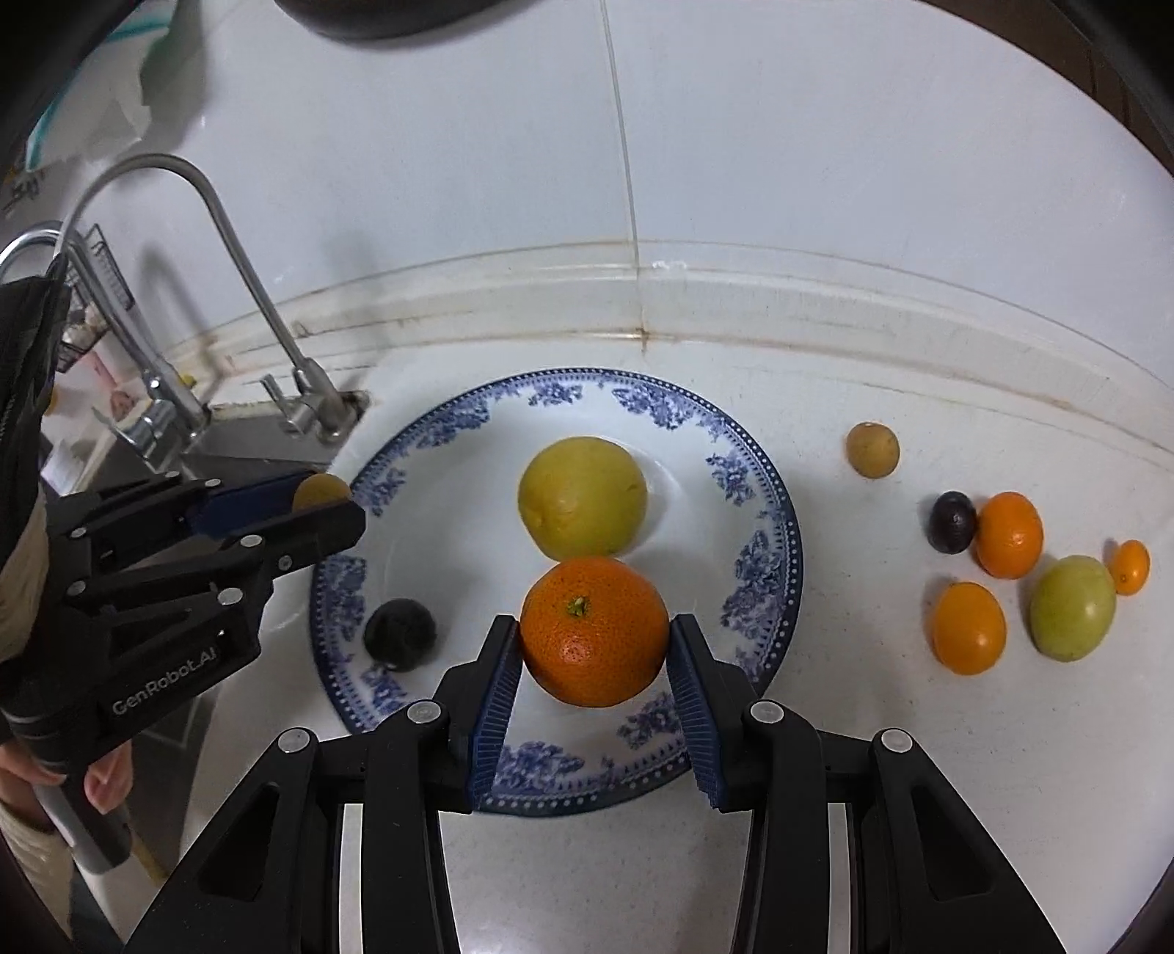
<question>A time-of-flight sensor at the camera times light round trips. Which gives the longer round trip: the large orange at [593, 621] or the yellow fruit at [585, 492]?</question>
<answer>The yellow fruit</answer>
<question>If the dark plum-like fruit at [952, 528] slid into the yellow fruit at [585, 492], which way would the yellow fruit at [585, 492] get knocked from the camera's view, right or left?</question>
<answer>Left</answer>
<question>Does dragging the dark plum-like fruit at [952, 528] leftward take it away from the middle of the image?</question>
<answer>No</answer>
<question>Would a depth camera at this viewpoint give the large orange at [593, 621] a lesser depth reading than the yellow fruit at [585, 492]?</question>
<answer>Yes</answer>
